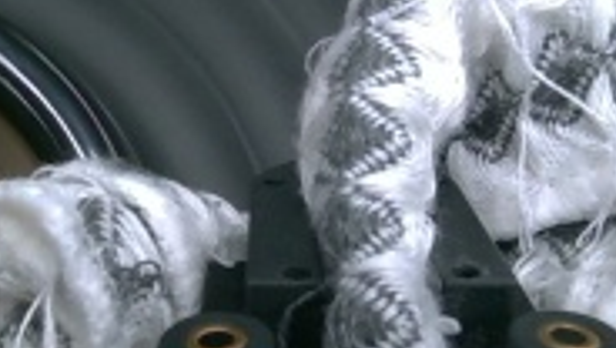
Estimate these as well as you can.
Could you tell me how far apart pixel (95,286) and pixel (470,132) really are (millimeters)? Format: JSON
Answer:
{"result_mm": 53}
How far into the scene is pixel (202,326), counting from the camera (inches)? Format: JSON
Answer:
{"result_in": 2.8}
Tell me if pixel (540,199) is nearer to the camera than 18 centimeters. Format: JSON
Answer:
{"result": true}
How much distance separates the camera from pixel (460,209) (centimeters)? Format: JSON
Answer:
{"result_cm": 9.2}
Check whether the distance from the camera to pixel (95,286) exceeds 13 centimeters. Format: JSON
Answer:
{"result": false}
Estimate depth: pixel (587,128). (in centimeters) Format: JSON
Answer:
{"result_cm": 9.6}
